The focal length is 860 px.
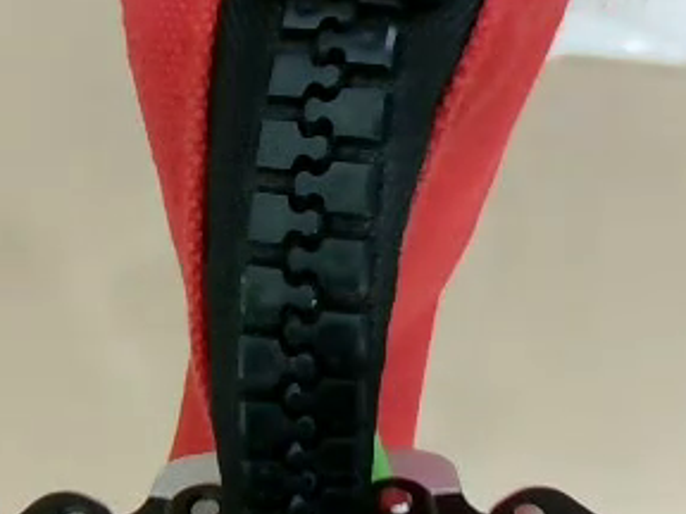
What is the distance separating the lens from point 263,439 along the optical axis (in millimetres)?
101

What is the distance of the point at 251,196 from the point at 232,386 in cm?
2.3

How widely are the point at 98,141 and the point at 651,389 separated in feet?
1.02

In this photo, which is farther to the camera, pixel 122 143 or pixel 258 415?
pixel 122 143

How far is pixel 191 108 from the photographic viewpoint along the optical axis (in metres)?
0.10

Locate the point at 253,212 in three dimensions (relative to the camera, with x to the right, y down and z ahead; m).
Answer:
(-0.010, -0.005, 0.093)

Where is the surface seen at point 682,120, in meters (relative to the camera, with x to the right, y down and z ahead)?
(0.166, -0.064, 0.397)

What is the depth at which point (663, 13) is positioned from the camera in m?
0.32

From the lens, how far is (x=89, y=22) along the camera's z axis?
0.35m

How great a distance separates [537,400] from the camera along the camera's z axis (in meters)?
0.44

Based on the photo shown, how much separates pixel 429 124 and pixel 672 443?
0.42 metres

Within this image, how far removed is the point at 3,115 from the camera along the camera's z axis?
357 millimetres

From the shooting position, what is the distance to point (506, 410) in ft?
1.44

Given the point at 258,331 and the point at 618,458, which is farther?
the point at 618,458

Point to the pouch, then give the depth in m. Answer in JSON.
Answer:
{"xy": [489, 34], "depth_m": 0.101}

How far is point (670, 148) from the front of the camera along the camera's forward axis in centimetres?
40.1

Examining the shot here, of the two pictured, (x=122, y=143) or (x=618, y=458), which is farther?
(x=618, y=458)
